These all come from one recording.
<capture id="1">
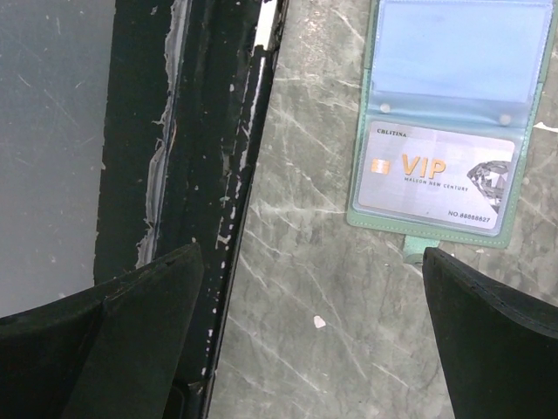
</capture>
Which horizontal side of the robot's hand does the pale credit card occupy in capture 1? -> right
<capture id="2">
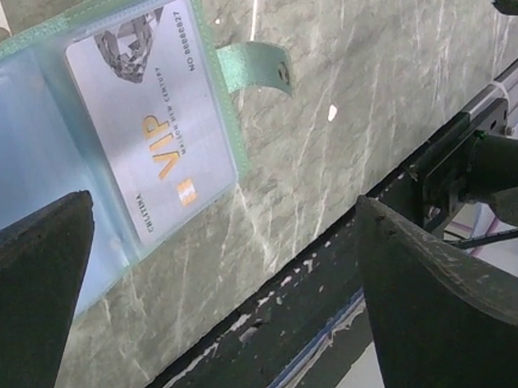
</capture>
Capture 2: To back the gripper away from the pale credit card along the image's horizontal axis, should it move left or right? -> right
